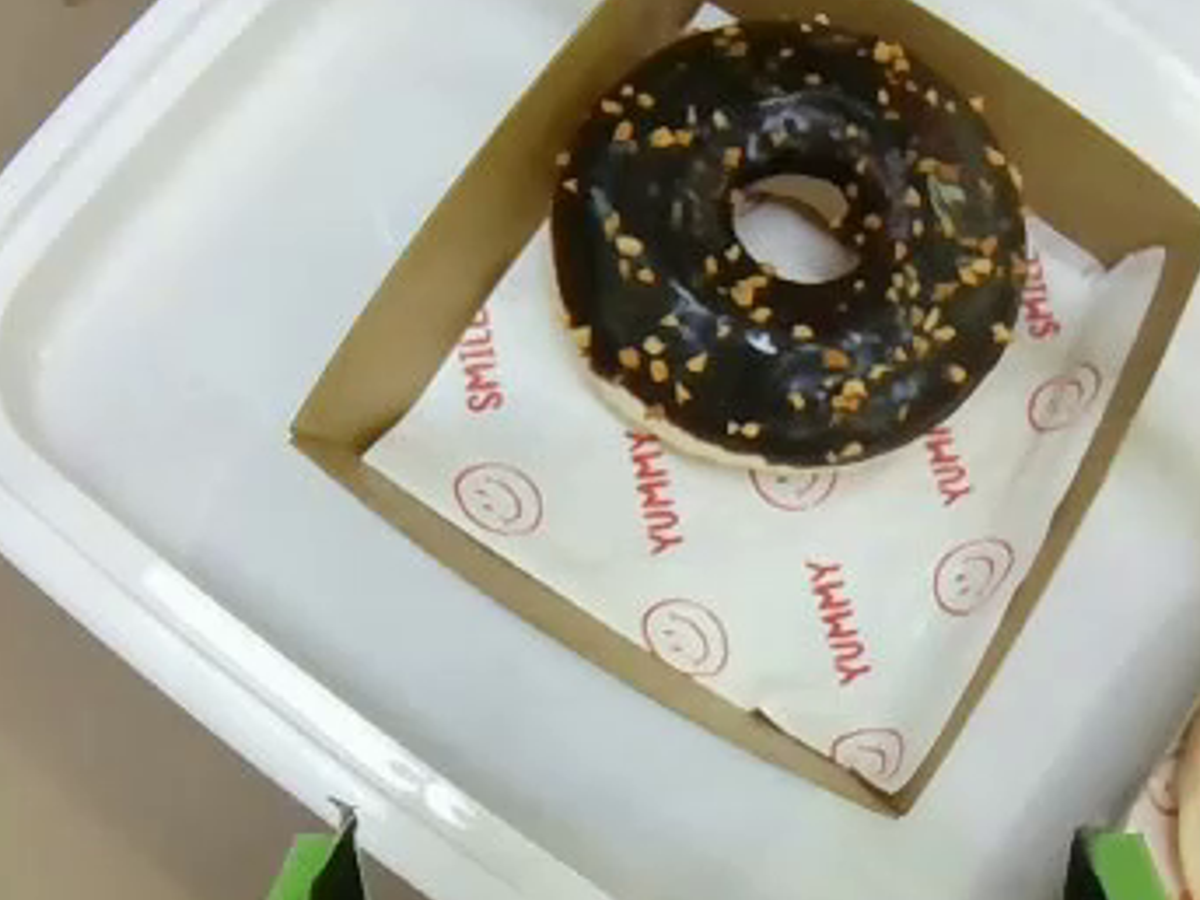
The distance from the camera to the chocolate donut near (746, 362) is 8.7 in.
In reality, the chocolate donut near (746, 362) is 3.5 in wide.
